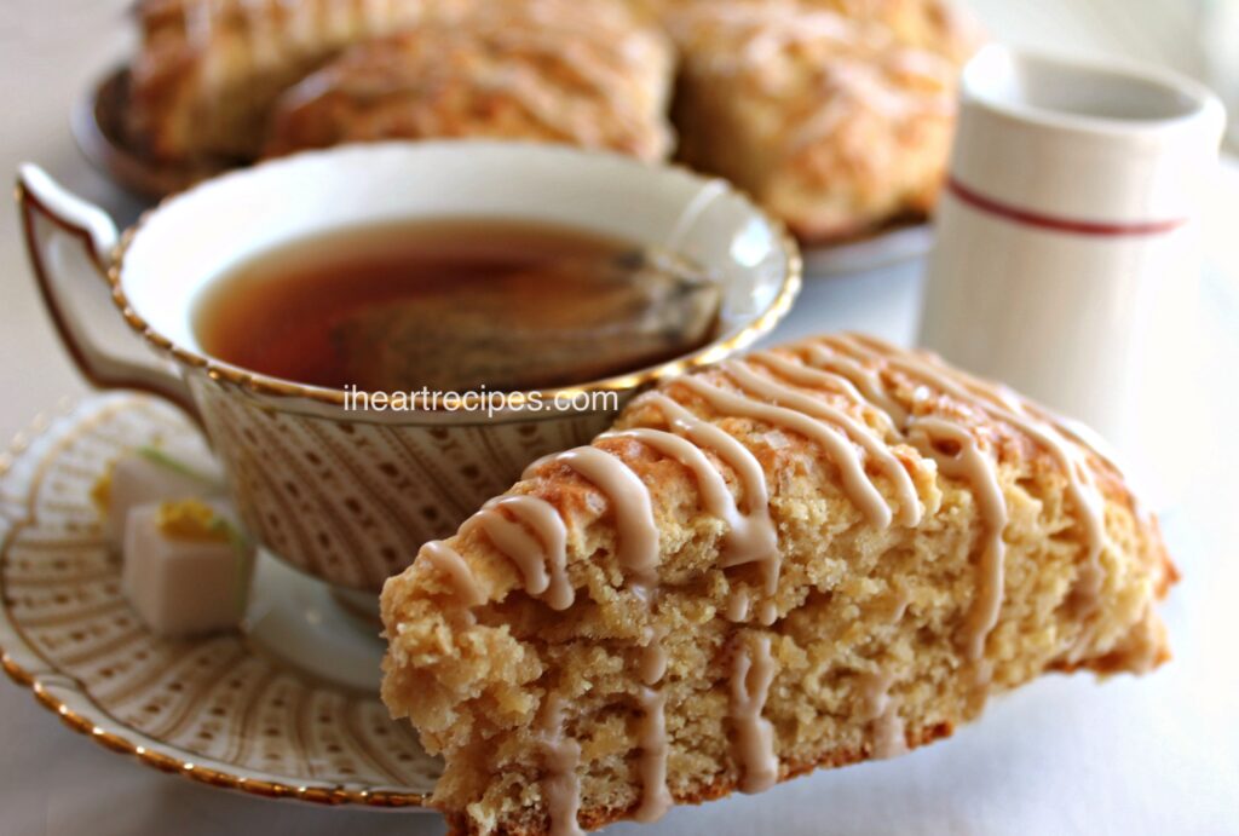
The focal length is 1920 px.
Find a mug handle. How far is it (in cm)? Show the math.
Location: (65, 263)
Opposite edges: (21, 166), (200, 421)
Size in pixels = √((200 - 21)² + (421 - 166)²) = 312 px
Actual size ≈ 4.7 cm
Depth = focal length × actual size / size in pixels = 1920 × 4.7 / 312 = 28.9 cm
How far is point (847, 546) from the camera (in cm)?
23.9
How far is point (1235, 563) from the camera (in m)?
0.298
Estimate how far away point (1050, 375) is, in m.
0.306
